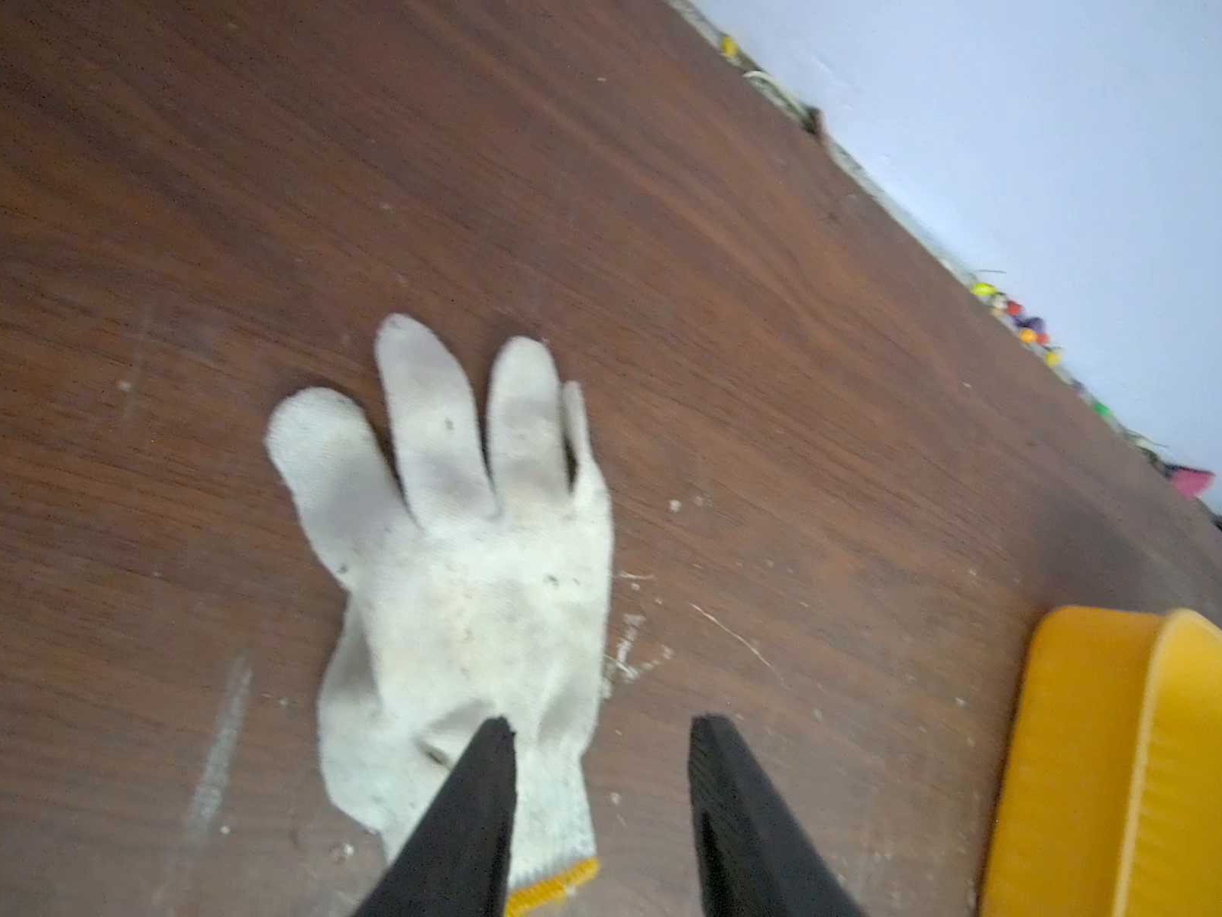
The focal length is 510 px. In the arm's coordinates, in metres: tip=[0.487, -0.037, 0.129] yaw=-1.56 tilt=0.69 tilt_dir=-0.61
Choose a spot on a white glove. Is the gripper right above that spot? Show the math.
White glove: pixel (462, 589)
Where the gripper would land: (474, 622)
Offset right in the picture ≈ -0.006 m
Offset up in the picture ≈ 0.012 m
Picture right, in the arm's axes = (cos(yaw), sin(yaw)) = (cos(-1.56), sin(-1.56)) = (0.011, -1.000)
Picture up, in the arm's axes = (-sin(yaw), cos(yaw)) = (1.000, 0.011)
Move = offset right · picture right + offset up · picture up = -0.006 · (0.011, -1.000) + 0.012 · (1.000, 0.011) = (0.012, 0.006) m
New position = tip + move = (0.487, -0.037) + (0.012, 0.006) = (0.499, -0.031) m
Length of the move = √(0.012² + 0.006²) = 0.013 m
Lined up (within 0.02 m)? 0.013 < 0.02, so yes
